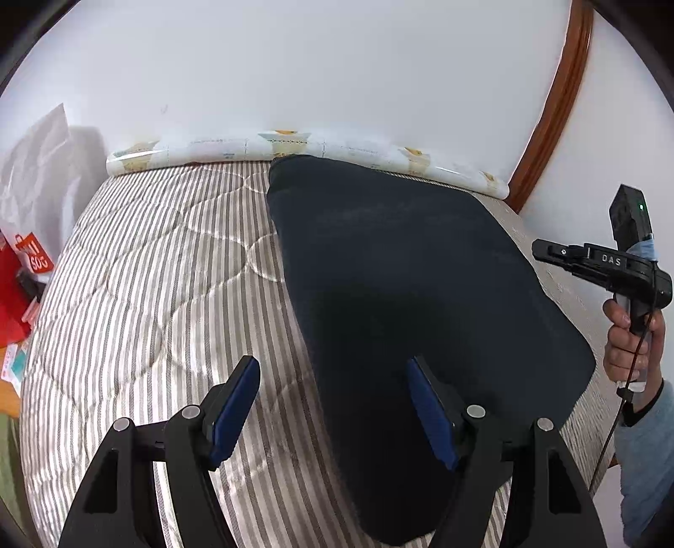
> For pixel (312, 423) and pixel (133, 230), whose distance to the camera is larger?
pixel (133, 230)
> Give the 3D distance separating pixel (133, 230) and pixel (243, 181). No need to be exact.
7 inches
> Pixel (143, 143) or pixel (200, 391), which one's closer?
pixel (200, 391)
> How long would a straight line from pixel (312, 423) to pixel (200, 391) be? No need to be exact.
3 inches
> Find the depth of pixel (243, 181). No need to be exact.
13 inches
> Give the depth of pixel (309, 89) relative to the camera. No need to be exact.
13 inches
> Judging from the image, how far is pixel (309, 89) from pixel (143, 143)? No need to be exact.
11 inches
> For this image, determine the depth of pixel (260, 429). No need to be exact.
6 inches
